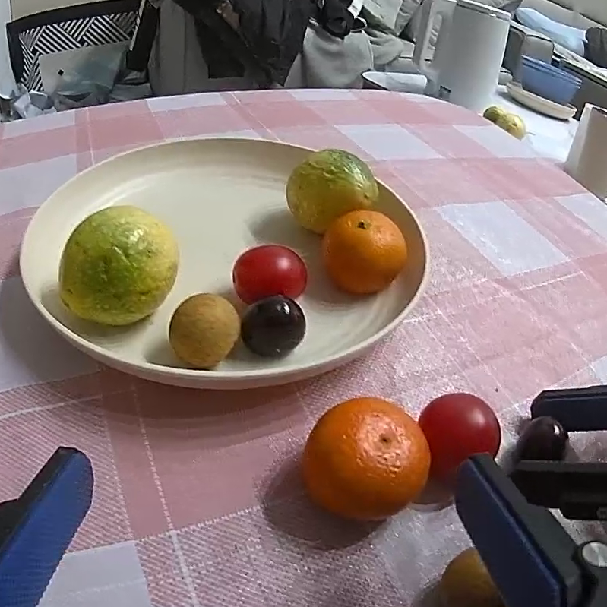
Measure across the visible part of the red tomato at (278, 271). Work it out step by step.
Actual span ≈ 3.2 cm
Endpoints: (232, 277), (306, 268)
Span in pixels = √((306 - 232)² + (277 - 268)²) = 75 px
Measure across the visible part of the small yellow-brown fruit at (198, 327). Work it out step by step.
Actual span ≈ 2.5 cm
Endpoints: (173, 315), (234, 345)
Span in pixels = √((234 - 173)² + (345 - 315)²) = 68 px
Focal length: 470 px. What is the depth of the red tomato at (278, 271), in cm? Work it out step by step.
Depth = focal length × actual span / span in pixels = 470 × 3.2 / 75 = 20.1 cm
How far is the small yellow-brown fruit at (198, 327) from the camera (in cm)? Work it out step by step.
Depth = focal length × actual span / span in pixels = 470 × 2.5 / 68 = 17.3 cm
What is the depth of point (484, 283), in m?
0.242
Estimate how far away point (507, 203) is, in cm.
32.2
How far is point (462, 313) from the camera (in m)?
0.222
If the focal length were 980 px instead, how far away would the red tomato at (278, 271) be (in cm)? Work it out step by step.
Depth = focal length × actual span / span in pixels = 980 × 3.2 / 75 = 41.8 cm
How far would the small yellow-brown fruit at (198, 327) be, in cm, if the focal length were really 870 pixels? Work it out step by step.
Depth = focal length × actual span / span in pixels = 870 × 2.5 / 68 = 32.0 cm
